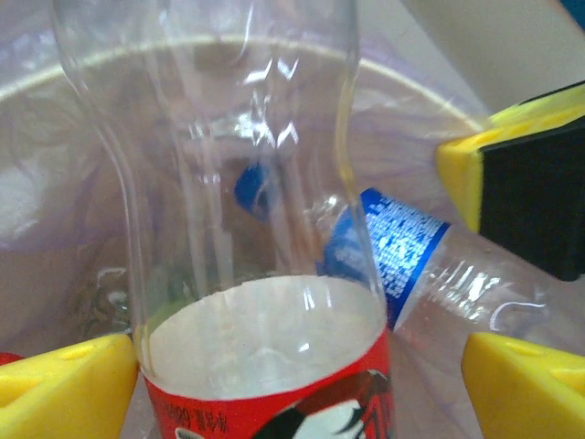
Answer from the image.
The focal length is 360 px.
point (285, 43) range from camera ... 12.2 centimetres
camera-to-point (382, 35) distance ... 56.2 centimetres
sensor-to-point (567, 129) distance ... 10.9 centimetres
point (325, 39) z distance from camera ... 12.8 centimetres
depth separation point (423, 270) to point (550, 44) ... 38.3 centimetres
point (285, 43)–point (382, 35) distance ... 51.6 centimetres
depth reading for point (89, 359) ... 7.7 centimetres
